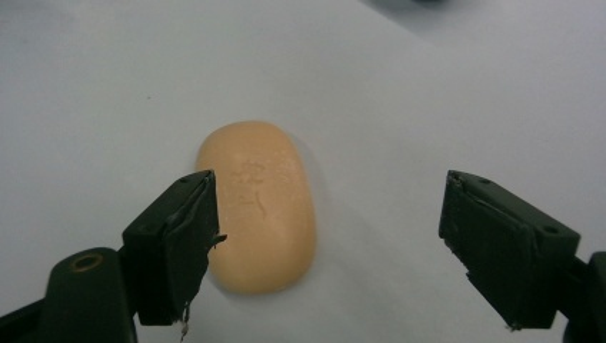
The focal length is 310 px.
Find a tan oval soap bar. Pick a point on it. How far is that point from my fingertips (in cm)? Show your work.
Where the fingertips would meet: at (327, 189), depth ≈ 11.2 cm
Tan oval soap bar: at (262, 260), depth ≈ 14.0 cm
Ahead = object depth - fingertip depth = 14.0 - 11.2 = 2.8 cm
Right of the fingertips ≈ -2.7 cm
Down from the fingertips ≈ 3.4 cm
Distance = √(ahead² + right² + down²) = √(2.8² + (-2.7)² + 3.4²) = 5.2 cm
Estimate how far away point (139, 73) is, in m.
0.21
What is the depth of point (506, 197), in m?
0.08
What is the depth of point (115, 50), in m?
0.22
